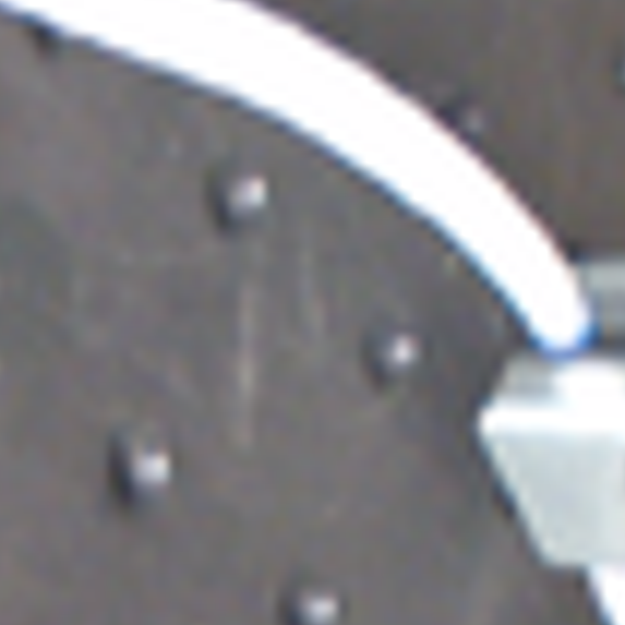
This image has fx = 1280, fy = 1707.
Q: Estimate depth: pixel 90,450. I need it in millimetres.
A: Approximately 121 mm
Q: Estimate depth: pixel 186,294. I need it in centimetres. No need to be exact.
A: Approximately 13 cm
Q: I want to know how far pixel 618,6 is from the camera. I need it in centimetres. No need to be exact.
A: Approximately 17 cm
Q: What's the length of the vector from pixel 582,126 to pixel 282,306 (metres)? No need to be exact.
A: Approximately 0.05 m
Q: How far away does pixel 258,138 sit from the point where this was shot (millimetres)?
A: Approximately 134 mm
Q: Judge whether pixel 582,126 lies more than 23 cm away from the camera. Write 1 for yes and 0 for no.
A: 0
